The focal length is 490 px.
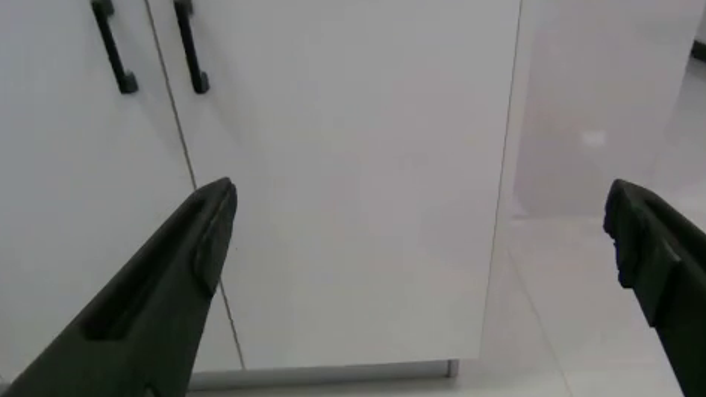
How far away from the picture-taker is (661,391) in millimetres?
771

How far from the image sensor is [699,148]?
1.48 m

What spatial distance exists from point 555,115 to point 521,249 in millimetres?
342

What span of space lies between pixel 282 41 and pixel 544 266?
808mm

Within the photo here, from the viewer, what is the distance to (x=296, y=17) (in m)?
0.51

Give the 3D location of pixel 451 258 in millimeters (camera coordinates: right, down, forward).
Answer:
(134, 83, 655)

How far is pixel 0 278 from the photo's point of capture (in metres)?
0.70

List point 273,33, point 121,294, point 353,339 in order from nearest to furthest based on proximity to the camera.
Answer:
point 121,294, point 273,33, point 353,339

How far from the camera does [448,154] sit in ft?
1.89

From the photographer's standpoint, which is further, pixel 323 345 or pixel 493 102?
pixel 323 345

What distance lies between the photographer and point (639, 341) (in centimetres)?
86.6

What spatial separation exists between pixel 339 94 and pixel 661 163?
1.29 meters

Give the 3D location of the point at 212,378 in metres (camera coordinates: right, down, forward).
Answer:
(-0.244, 0.315, 0.866)

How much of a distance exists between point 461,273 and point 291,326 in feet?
0.87

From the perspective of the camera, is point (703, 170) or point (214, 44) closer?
point (214, 44)

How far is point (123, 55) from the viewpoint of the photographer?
1.763ft

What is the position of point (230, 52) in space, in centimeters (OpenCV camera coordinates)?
(-12.9, -15.4, 52.8)

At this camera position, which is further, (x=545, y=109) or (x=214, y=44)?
(x=545, y=109)

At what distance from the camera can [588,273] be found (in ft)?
3.40

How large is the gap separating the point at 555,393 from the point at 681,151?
3.550 ft

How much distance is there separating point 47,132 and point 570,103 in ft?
3.45

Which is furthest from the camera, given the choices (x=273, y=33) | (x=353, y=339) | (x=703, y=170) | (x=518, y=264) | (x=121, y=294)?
(x=703, y=170)

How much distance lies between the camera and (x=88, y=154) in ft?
1.96
